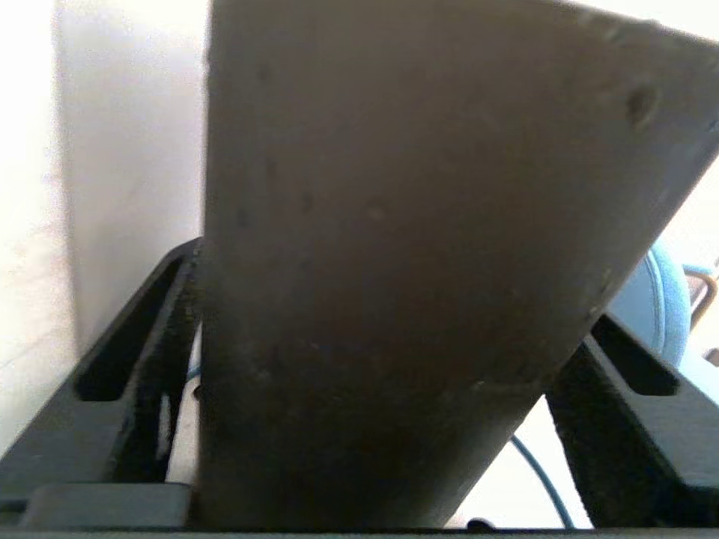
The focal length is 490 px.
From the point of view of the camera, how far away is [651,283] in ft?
1.824

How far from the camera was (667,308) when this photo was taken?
546mm

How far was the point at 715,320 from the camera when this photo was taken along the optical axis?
4.043 ft

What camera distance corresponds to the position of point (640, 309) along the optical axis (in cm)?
56.3
